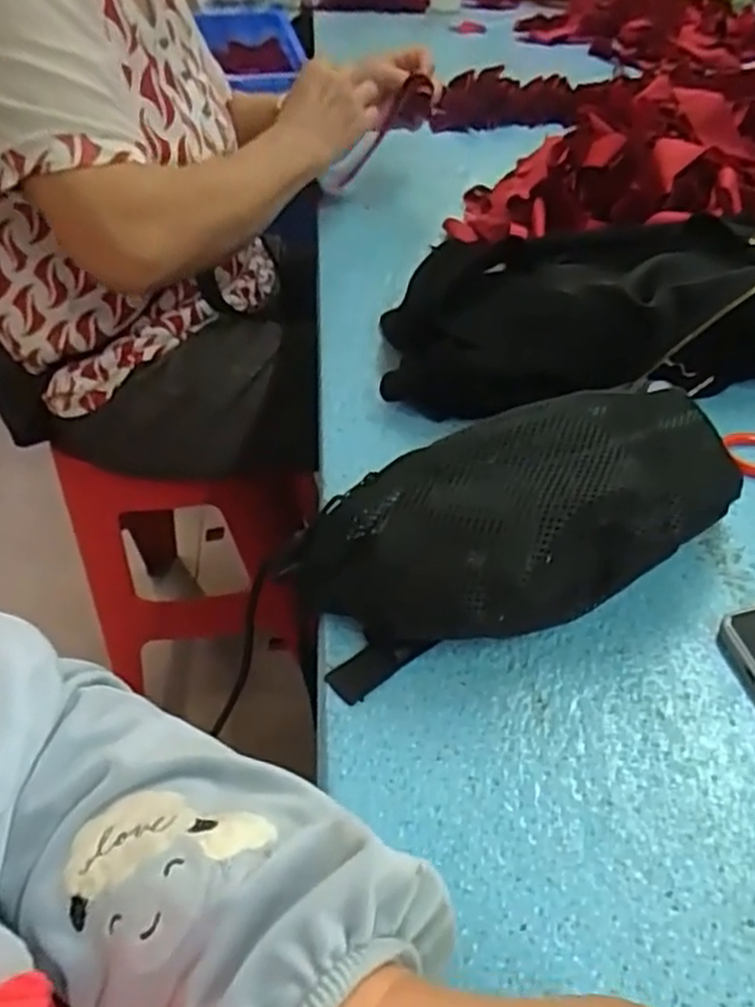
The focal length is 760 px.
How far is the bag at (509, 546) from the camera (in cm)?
43.0
